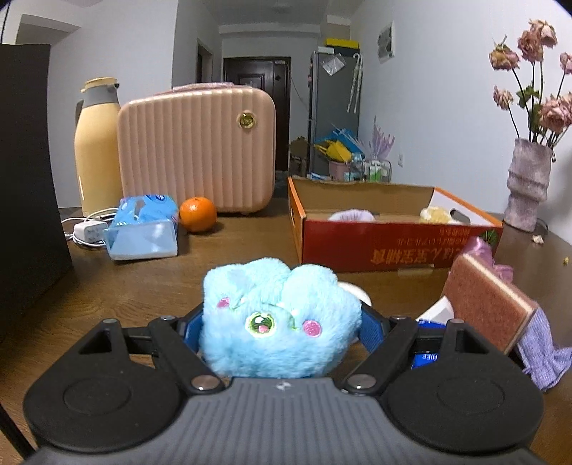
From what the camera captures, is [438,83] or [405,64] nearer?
[438,83]

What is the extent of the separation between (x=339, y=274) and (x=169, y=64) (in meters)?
2.730

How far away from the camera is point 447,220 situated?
1.213ft

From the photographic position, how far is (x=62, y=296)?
241 mm

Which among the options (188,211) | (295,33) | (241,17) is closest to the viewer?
(188,211)

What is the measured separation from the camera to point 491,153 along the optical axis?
0.835 meters

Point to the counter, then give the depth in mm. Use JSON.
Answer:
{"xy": [143, 279], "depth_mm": 294}

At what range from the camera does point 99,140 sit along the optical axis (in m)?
0.415

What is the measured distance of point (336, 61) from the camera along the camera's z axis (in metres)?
2.457

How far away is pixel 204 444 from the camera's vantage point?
38 mm

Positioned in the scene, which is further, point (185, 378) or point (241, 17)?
point (241, 17)

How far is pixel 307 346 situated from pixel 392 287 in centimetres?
22.6

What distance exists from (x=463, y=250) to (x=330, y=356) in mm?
238

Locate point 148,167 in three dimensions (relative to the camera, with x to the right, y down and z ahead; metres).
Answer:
(-0.250, -0.132, 0.433)

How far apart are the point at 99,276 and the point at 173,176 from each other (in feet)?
0.750

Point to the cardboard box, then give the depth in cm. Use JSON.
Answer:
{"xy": [375, 247], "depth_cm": 30.9}

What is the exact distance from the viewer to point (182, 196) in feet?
1.517

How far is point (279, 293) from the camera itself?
121mm

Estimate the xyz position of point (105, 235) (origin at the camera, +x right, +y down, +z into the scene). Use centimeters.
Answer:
(-23.6, -0.4, 29.5)
